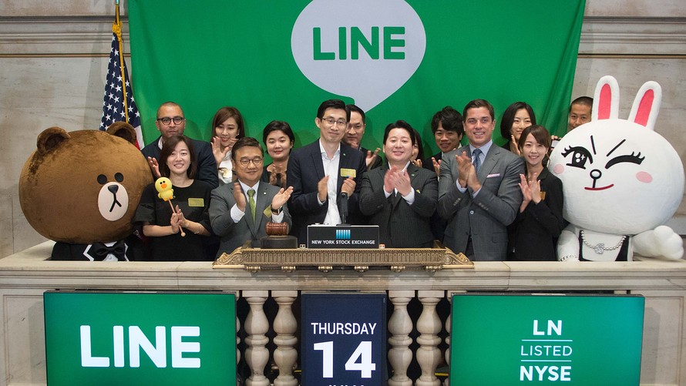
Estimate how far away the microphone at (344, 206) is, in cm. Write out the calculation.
Edges: (342, 192), (345, 224)
Physical size across the line of sight ≈ 20.7 cm
Apparent size = √((345 − 342)² + (224 − 192)²) = 32 px
Focal length ≈ 670 px
Distance from the camera = focal length × physical size ÷ apparent size = 670 × 20.7 ÷ 32 = 433.4 cm
